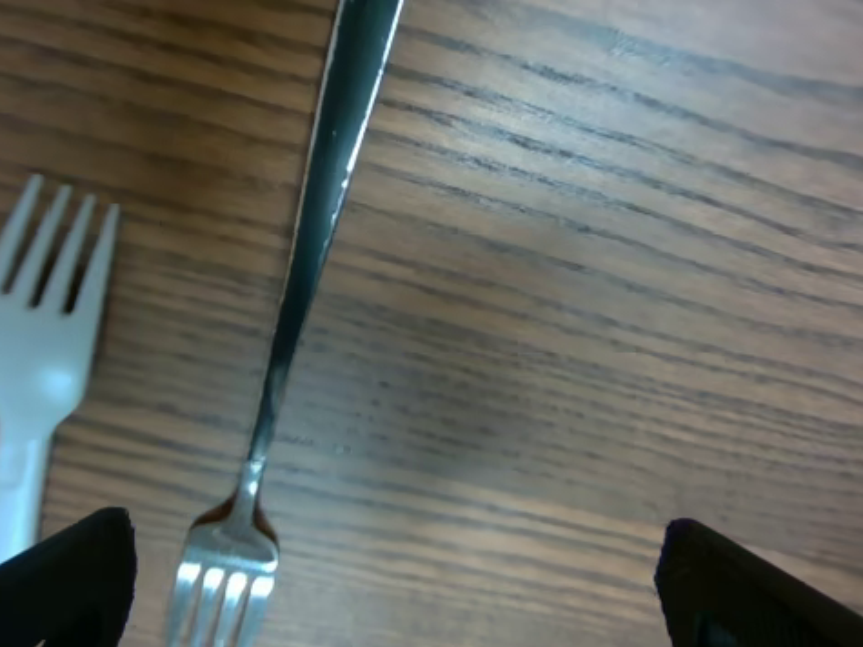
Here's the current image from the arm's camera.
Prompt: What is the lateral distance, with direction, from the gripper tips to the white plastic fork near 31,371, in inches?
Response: Roughly 3.0 in to the left.

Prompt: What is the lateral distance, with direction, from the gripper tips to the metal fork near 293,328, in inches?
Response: Roughly 0.9 in to the left.

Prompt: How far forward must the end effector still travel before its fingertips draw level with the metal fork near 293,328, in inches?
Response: 1.9 in forward.

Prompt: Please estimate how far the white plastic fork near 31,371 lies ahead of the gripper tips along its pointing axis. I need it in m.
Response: About 0.036 m along the axis.

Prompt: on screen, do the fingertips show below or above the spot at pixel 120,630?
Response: The fingertips appear above the spot at pixel 120,630 in the shot.

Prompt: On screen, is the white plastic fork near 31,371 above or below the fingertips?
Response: In the image, the white plastic fork near 31,371 is above the fingertips.

